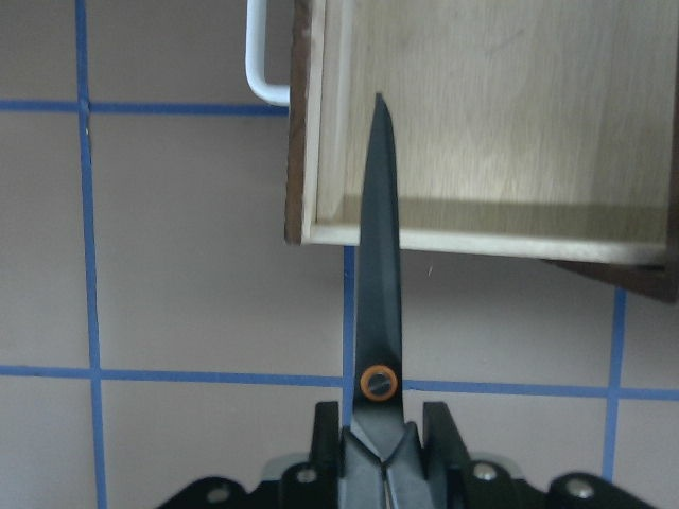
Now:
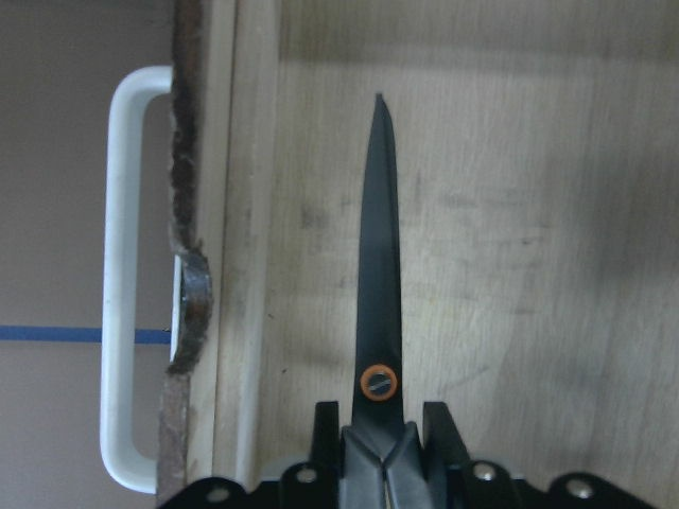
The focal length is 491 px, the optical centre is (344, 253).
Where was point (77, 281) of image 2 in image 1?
[202, 67]
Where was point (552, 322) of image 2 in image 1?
out of view
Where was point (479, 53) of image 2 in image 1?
out of view
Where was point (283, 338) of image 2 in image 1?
[368, 24]
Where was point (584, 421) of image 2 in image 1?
[602, 73]
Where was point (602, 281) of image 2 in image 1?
out of view
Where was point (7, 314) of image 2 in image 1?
[150, 95]
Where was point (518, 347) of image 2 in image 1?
[547, 15]
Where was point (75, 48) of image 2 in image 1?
out of view
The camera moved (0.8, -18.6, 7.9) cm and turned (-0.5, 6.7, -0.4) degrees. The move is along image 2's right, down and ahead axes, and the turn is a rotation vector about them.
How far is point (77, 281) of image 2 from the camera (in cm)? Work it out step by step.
In image 1: (202, 67)
Lens distortion: small
Corrected for the turn = (202, 67) rotated by (0.5, -6.7, 0.4) degrees = (138, 53)
Parallax in y = 53 - 281 = -228 px
Pixels from centre = 53 - 253 = -200 px
Depth = (focal length * move down - pixels from centre * move ahead) / parallax = (491 * (-18.6) - (-200) * 7.9) / (-228) = (-9132.6 - (-1580)) / (-228) = -7552.6 / (-228) = 33.1 cm
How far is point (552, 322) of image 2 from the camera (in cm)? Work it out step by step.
In image 1: out of view, so can't triangulate
Depth ≈ 22.2 cm
